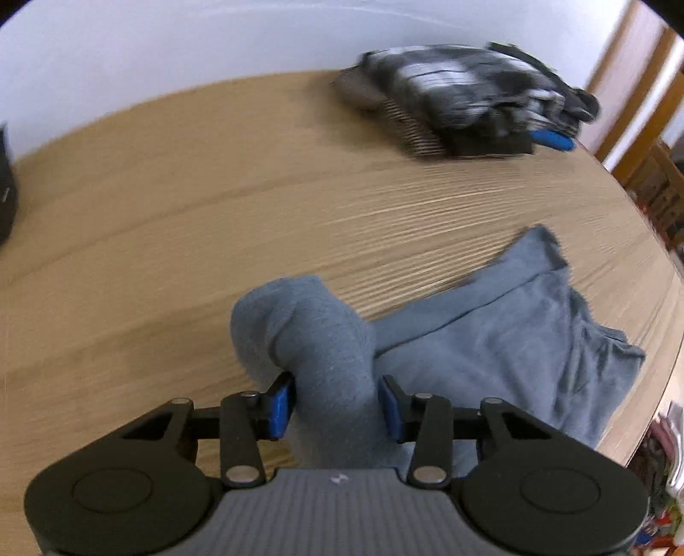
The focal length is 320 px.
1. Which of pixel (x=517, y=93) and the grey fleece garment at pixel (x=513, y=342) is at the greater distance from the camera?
pixel (x=517, y=93)
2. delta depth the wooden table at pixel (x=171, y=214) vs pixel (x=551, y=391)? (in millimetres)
77mm
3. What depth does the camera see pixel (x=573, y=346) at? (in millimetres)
281mm
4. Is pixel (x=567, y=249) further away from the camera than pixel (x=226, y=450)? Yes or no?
yes
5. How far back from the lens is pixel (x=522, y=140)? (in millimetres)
414mm
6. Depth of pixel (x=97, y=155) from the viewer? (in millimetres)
366mm
